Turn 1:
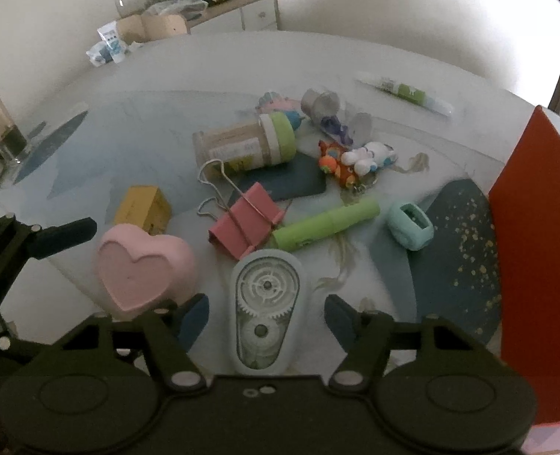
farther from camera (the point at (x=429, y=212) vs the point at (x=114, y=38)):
The point at (x=114, y=38)
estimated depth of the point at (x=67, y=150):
296mm
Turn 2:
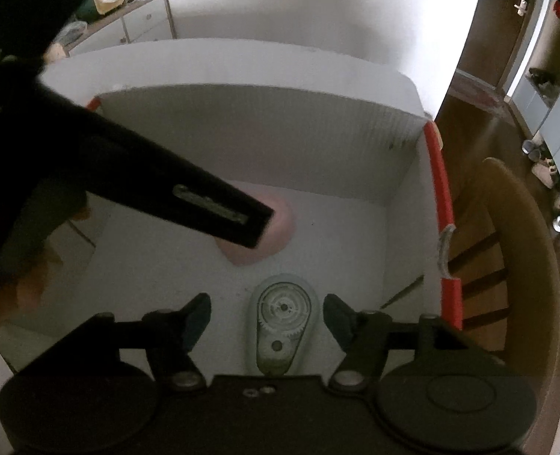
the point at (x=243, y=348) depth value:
192mm
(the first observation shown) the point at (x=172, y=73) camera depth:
385mm
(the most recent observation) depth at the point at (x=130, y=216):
247mm
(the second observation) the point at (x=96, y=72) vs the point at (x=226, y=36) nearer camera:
The point at (x=96, y=72)
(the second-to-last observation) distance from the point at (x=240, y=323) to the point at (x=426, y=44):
1143mm
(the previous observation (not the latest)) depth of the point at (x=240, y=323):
125mm
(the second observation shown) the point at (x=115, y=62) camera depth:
443mm
